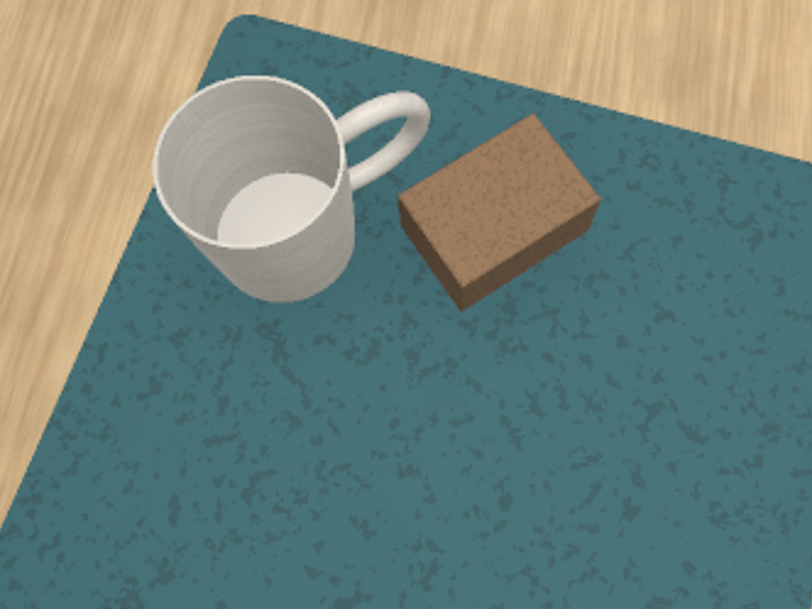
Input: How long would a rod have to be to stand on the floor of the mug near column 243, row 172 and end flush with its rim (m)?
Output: 0.077 m
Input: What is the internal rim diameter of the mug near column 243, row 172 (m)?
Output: 0.069 m
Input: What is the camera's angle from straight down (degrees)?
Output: 17 degrees
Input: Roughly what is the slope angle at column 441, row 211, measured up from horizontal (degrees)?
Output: 0 degrees
